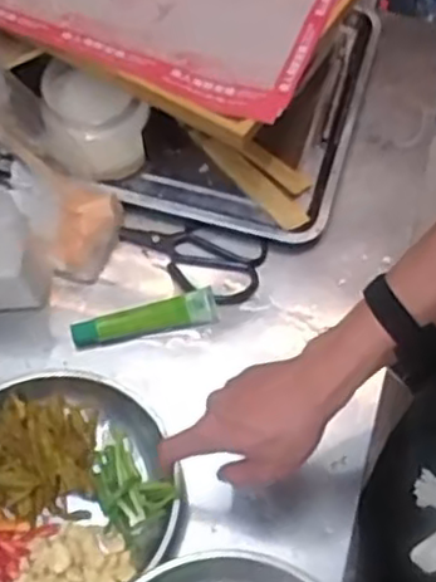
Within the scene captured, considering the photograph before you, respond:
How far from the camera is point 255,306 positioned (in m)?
0.87

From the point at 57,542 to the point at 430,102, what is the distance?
640mm

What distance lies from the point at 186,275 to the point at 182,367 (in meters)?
0.10

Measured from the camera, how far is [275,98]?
2.681ft

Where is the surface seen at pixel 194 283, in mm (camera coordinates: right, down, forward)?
(-25, -8, 888)

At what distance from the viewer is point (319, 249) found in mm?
890

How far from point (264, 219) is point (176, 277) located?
0.12 metres

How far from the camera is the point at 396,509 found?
2.173 ft

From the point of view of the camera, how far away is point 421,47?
1023 millimetres

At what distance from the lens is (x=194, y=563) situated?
729 mm

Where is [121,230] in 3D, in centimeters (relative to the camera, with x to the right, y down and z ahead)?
(-10.1, -6.3, 88.9)

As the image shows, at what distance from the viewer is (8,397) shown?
795 millimetres

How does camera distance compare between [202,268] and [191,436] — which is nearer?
[191,436]

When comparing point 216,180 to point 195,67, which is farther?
point 216,180

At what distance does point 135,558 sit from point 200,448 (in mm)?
150

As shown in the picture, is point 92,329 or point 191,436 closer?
point 191,436

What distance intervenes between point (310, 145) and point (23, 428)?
1.452 ft

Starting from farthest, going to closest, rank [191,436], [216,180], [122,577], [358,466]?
[216,180], [358,466], [122,577], [191,436]

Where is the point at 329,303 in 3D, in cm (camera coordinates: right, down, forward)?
(11.9, 1.3, 87.8)

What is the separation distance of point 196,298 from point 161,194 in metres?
0.13

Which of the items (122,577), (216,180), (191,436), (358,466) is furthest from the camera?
(216,180)

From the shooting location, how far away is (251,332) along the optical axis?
0.87 metres

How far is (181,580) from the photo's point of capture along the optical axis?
728 mm
